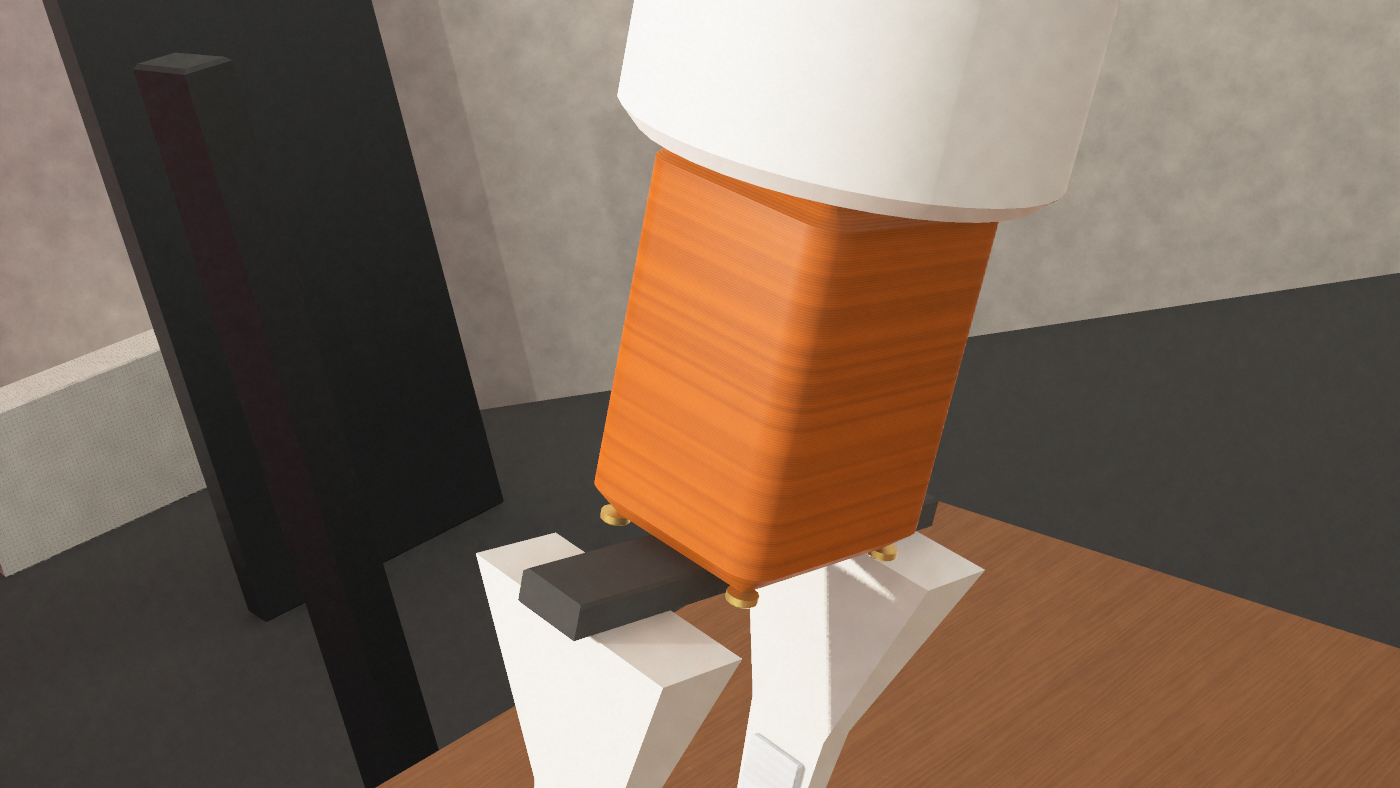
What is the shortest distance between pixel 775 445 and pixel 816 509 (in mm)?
15

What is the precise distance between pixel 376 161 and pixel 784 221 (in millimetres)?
2677

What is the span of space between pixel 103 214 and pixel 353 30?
986 millimetres

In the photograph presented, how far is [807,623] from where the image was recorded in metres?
0.299

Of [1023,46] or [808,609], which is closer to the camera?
[1023,46]

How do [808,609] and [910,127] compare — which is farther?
[808,609]

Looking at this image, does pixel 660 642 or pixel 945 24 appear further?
pixel 660 642

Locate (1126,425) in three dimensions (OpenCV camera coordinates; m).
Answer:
(0.736, 0.054, 2.921)

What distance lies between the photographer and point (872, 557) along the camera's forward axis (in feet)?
0.906

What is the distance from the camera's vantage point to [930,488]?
2845 mm

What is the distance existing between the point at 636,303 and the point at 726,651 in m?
0.053

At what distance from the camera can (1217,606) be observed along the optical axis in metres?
0.863

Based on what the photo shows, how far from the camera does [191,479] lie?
343.4cm

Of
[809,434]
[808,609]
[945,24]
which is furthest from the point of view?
[808,609]

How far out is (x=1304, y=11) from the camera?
312.0 centimetres

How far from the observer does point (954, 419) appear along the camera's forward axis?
10.095 feet

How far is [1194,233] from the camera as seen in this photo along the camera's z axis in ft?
10.835

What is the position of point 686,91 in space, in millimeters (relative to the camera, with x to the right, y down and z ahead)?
(-2, -40, 224)

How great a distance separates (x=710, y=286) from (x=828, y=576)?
0.239ft

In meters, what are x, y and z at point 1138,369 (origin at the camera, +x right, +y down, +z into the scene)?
(0.809, -0.045, 3.123)

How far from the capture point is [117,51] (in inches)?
99.38

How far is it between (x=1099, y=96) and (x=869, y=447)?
310.0 centimetres

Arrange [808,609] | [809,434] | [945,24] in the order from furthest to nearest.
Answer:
[808,609], [809,434], [945,24]
